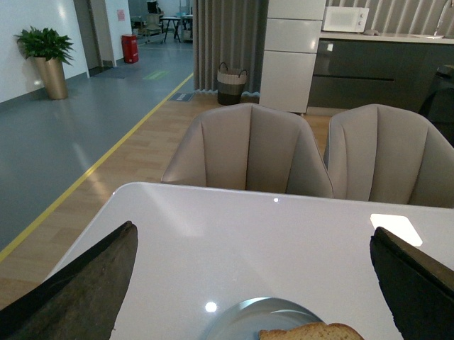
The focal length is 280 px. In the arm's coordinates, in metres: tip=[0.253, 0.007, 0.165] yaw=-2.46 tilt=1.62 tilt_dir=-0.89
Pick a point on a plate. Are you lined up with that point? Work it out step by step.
Plate: pixel (237, 316)
Spot straight below the gripper: below the picture
Gap right in the picture ~ 0.019 m
Gap up in the picture ~ 0.203 m
Picture right, in the arm's axes = (cos(yaw), sin(yaw)) = (cos(-2.46), sin(-2.46)) = (-0.777, -0.630)
Picture up, in the arm's axes = (-sin(yaw), cos(yaw)) = (0.630, -0.777)
Move = gap right * picture right + gap up * picture up = 0.019 * (-0.777, -0.630) + 0.203 * (0.630, -0.777) = (0.113, -0.170) m
Target = tip + move = (0.253, 0.007) + (0.113, -0.170) = (0.366, -0.163) m
Distance to move = sqrt(0.113**2 + (-0.170)**2) = 0.204 m
Lined up (within 0.02 m)? 0.204 >= 0.02, so no
